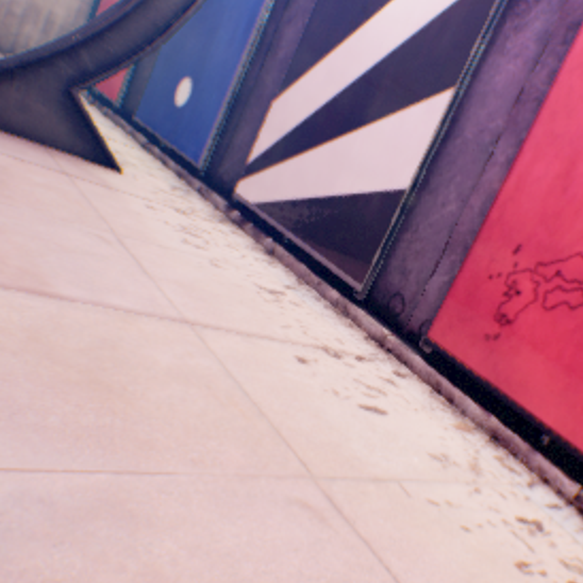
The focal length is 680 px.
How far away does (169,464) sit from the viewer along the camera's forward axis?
103 inches

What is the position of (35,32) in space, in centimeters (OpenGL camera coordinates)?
(-469, 487, -1375)

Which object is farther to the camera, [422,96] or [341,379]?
[422,96]

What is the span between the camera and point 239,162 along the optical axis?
26.9 feet

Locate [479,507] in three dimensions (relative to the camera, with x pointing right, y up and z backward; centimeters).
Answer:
(97, -109, -333)

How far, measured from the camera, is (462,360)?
474 cm

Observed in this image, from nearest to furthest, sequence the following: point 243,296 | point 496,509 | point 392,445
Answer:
point 496,509 < point 392,445 < point 243,296

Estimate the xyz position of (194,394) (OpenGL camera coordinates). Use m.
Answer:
(-0.43, -0.48, -3.28)

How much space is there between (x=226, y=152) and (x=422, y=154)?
11.7 feet

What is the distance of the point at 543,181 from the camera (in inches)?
177

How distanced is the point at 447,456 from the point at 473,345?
1126 millimetres

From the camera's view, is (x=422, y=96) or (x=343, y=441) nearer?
(x=343, y=441)

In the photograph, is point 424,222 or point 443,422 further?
point 424,222

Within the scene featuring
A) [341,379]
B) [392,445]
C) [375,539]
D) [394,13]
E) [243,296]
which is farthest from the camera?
[394,13]

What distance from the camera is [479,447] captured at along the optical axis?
13.6 ft

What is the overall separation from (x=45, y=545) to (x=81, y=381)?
40.9 inches

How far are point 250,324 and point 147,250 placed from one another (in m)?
1.16

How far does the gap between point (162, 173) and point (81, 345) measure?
5.84 meters

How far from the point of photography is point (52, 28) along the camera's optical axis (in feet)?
45.4

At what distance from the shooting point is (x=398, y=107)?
5889 mm

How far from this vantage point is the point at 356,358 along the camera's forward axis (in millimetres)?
4856

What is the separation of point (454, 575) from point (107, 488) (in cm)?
137

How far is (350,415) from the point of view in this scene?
379 cm
